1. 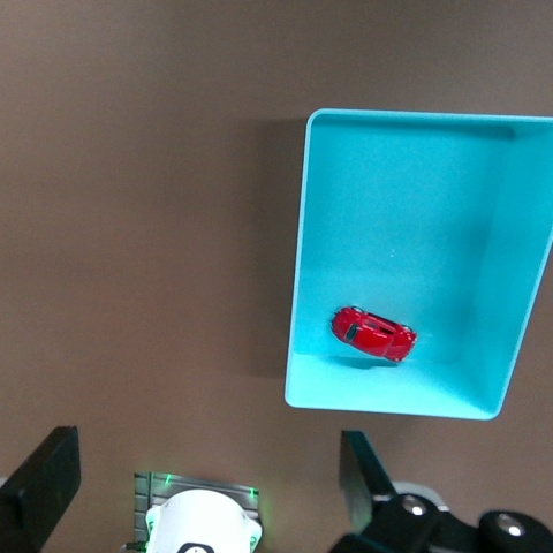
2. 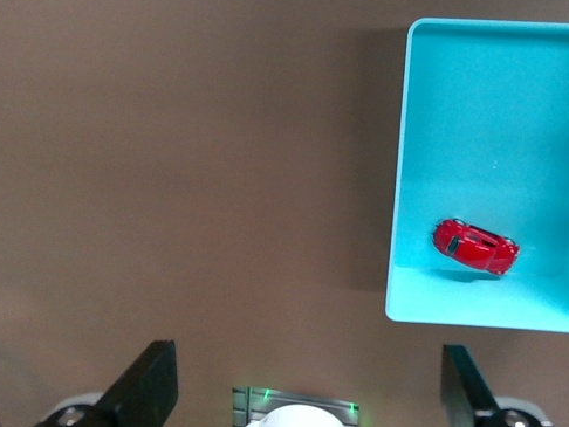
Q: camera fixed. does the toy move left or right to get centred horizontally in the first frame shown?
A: Left
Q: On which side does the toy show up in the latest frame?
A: Right
